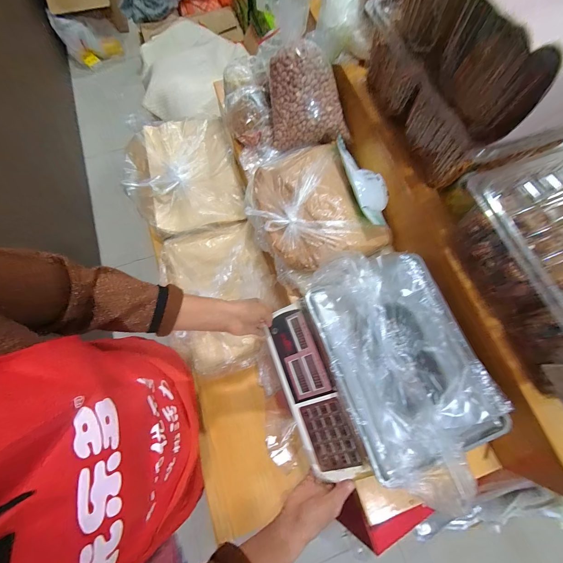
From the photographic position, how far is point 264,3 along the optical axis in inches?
48.87

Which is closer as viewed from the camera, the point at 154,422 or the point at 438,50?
the point at 154,422

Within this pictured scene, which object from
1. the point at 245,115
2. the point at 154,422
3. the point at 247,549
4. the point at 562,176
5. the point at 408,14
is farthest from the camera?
the point at 245,115

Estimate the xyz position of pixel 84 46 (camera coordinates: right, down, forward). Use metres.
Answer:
(-1.335, -1.589, 1.768)

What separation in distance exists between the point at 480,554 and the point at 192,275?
185.1 cm

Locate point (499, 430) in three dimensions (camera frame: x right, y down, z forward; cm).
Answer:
(36.2, 24.6, 41.8)

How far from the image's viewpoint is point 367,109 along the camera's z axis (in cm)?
63.2

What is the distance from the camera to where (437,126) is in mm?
468

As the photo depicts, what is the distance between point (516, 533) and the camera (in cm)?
119.9

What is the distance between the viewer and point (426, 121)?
0.487 meters

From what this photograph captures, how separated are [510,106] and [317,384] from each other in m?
0.515

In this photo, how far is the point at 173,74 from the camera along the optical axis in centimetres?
123.5

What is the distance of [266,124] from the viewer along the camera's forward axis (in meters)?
0.696

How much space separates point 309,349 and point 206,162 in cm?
64.1

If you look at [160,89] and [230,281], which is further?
[160,89]

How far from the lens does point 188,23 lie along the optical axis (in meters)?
1.414

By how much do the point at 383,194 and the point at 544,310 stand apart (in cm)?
34.4

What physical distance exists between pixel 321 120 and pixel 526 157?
40.8 cm

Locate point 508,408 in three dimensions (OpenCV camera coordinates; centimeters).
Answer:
(35.6, 19.9, 39.6)

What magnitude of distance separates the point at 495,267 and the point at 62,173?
5.614 ft

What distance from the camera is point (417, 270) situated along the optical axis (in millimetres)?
495

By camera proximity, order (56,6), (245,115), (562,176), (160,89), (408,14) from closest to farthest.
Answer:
(562,176)
(408,14)
(245,115)
(160,89)
(56,6)

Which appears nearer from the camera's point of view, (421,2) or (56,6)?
(421,2)
